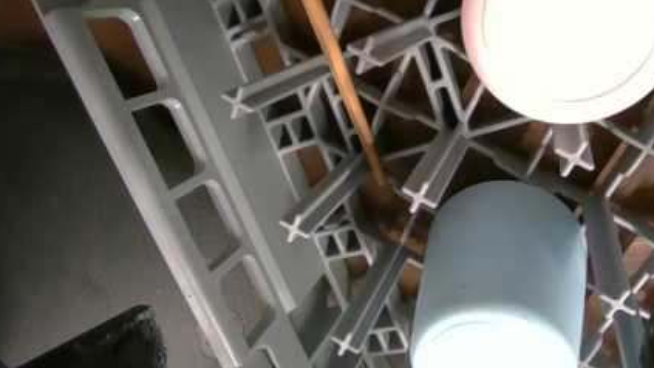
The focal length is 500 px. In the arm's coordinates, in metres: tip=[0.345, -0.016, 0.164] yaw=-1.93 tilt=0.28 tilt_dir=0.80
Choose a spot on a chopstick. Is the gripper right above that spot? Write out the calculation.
Chopstick: at (320, 30)
Spot straight below the gripper: (486, 125)
Offset right in the picture ~ -0.077 m
Offset up in the picture ~ 0.043 m
Picture right, in the arm's axes = (cos(yaw), sin(yaw)) = (cos(-1.93), sin(-1.93)) = (-0.352, -0.936)
Picture up, in the arm's axes = (-sin(yaw), cos(yaw)) = (0.936, -0.352)
Move = offset right * picture right + offset up * picture up = -0.077 * (-0.352, -0.936) + 0.043 * (0.936, -0.352) = (0.067, 0.057) m
New position = tip + move = (0.345, -0.016) + (0.067, 0.057) = (0.412, 0.041) m
Length of the move = sqrt(0.067**2 + 0.057**2) = 0.088 m
Lined up (within 0.02 m)? 0.088 >= 0.02, so no
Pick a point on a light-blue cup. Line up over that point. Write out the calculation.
Light-blue cup: at (497, 300)
Spot straight below the gripper: (486, 125)
Offset right in the picture ~ 0.015 m
Offset up in the picture ~ -0.037 m
Picture right, in the arm's axes = (cos(yaw), sin(yaw)) = (cos(-1.93), sin(-1.93)) = (-0.352, -0.936)
Picture up, in the arm's axes = (-sin(yaw), cos(yaw)) = (0.936, -0.352)
Move = offset right * picture right + offset up * picture up = 0.015 * (-0.352, -0.936) + (-0.037) * (0.936, -0.352) = (-0.040, -0.001) m
New position = tip + move = (0.345, -0.016) + (-0.040, -0.001) = (0.305, -0.017) m
Length of the move = sqrt((-0.040)**2 + (-0.001)**2) = 0.040 m
Already lined up (within 0.02 m)? 0.040 >= 0.02, so no
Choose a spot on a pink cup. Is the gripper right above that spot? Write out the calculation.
Pink cup: at (575, 6)
Spot straight below the gripper: (486, 125)
Offset right in the picture ~ 0.030 m
Offset up in the picture ~ 0.057 m
Picture right, in the arm's axes = (cos(yaw), sin(yaw)) = (cos(-1.93), sin(-1.93)) = (-0.352, -0.936)
Picture up, in the arm's axes = (-sin(yaw), cos(yaw)) = (0.936, -0.352)
Move = offset right * picture right + offset up * picture up = 0.030 * (-0.352, -0.936) + 0.057 * (0.936, -0.352) = (0.043, -0.048) m
New position = tip + move = (0.345, -0.016) + (0.043, -0.048) = (0.388, -0.064) m
Length of the move = sqrt(0.043**2 + (-0.048)**2) = 0.064 m
Lined up (within 0.02 m)? 0.064 >= 0.02, so no
